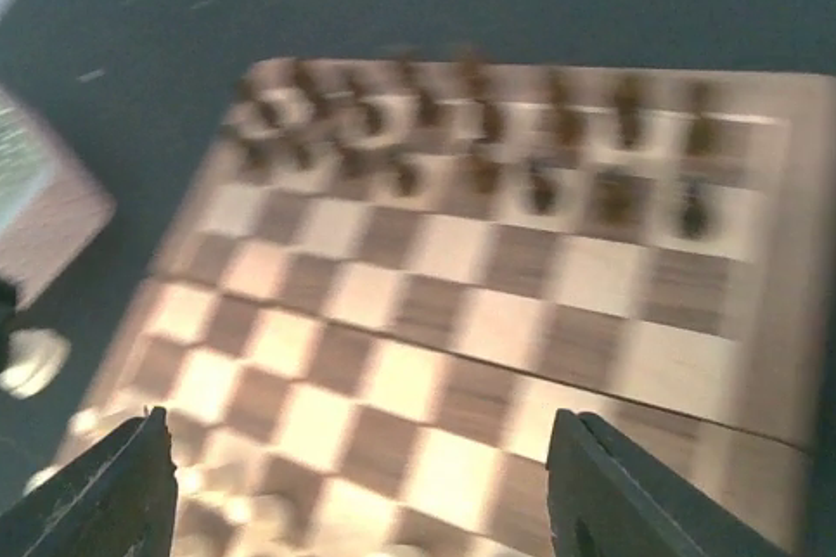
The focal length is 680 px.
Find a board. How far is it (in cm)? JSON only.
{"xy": [353, 339], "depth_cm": 28.6}
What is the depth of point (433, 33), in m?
0.39
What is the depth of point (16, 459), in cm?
36.7
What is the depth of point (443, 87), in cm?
33.5
